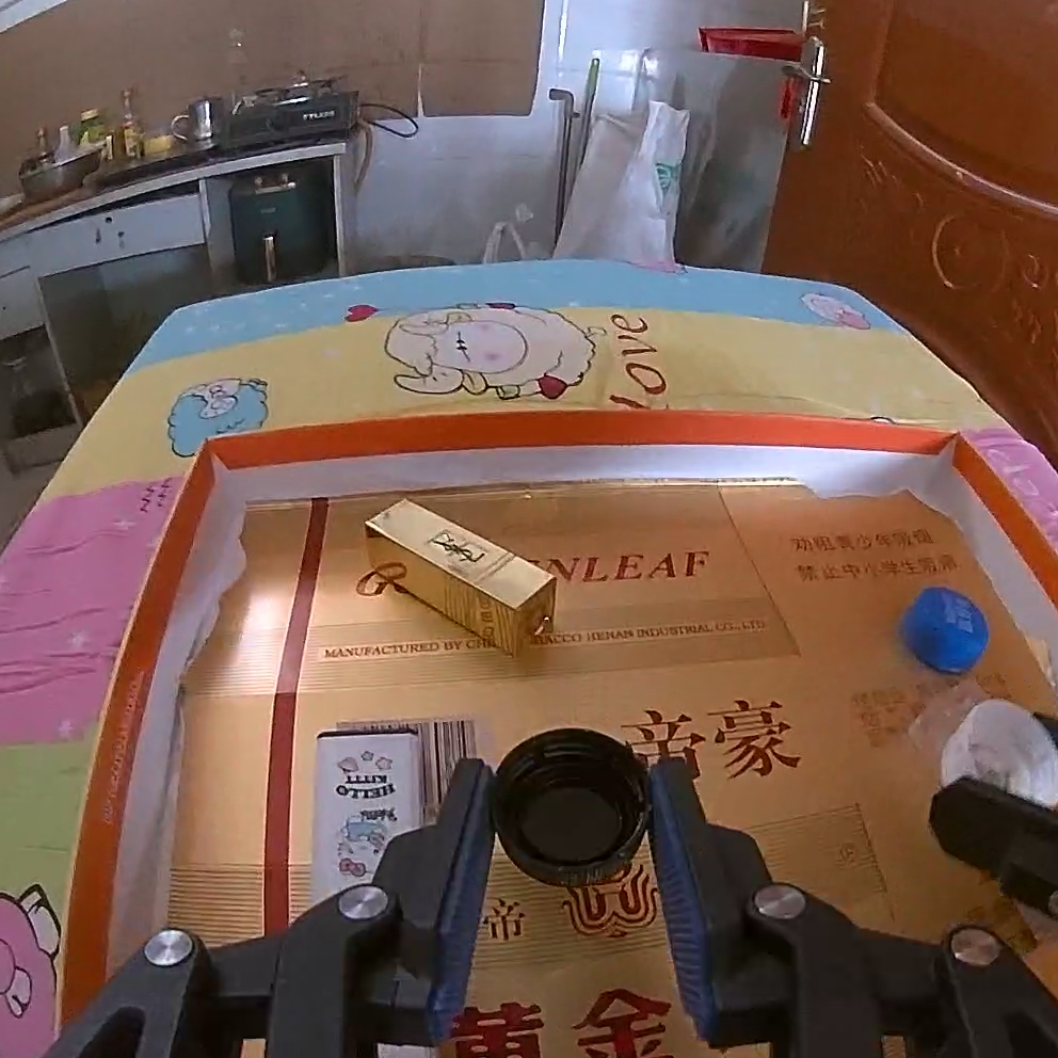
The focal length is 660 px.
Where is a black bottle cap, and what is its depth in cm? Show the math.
Pixel: (571, 804)
Opposite edges: (570, 728), (570, 884)
Span in pixels = 884 - 728 = 156 px
Real span ~ 3.0 cm
Distance = focal length * real span / span in pixels = 660 * 3.0 / 156 = 12.7 cm
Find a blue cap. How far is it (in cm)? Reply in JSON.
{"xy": [944, 630], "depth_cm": 18.6}
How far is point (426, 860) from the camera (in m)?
0.089
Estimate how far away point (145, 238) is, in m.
1.099
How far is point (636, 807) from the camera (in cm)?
12.0
